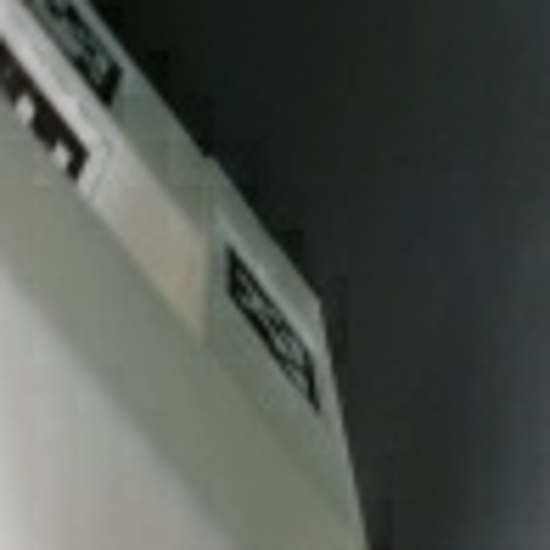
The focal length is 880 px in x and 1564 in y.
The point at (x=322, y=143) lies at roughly 183 mm from the camera.
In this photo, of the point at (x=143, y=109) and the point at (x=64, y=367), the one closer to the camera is the point at (x=64, y=367).
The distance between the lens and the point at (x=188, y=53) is 179 mm.
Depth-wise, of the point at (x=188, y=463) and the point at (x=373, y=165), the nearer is the point at (x=188, y=463).
